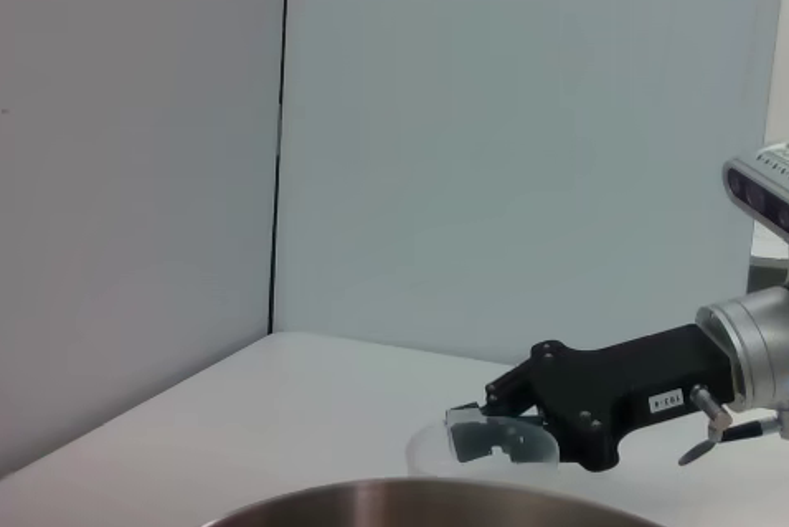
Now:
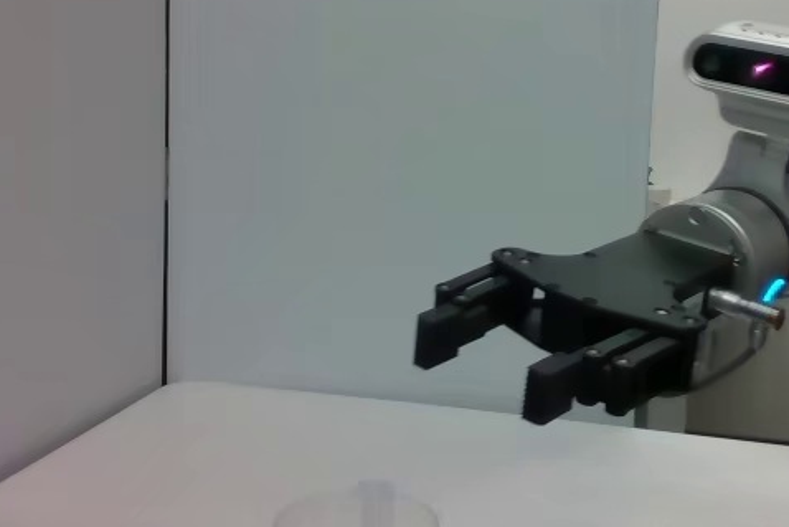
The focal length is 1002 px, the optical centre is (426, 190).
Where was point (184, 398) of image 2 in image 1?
[286, 349]
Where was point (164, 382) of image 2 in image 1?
[270, 329]
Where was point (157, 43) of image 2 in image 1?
[275, 1]
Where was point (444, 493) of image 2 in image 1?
hidden
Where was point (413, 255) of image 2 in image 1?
[516, 219]
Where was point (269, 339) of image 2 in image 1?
[371, 294]
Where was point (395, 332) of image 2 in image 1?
[495, 294]
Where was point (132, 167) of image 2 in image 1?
[248, 121]
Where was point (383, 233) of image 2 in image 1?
[487, 196]
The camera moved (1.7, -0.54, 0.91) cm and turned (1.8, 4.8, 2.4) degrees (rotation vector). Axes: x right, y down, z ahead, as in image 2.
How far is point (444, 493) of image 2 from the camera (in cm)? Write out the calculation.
In image 1: hidden, so can't triangulate
Depth by eye ≈ 66.1 cm
